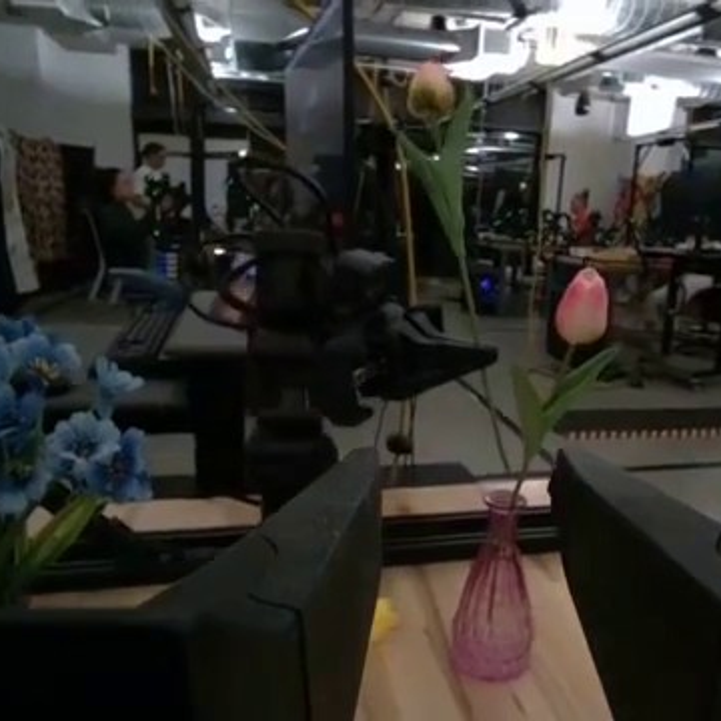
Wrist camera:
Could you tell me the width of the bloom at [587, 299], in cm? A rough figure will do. About 3 centimeters
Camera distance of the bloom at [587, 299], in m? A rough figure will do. About 0.41 meters
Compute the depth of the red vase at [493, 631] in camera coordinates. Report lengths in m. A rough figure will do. About 0.51 meters
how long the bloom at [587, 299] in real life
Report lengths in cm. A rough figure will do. About 5 centimeters
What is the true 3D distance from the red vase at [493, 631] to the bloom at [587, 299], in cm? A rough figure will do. About 27 centimeters
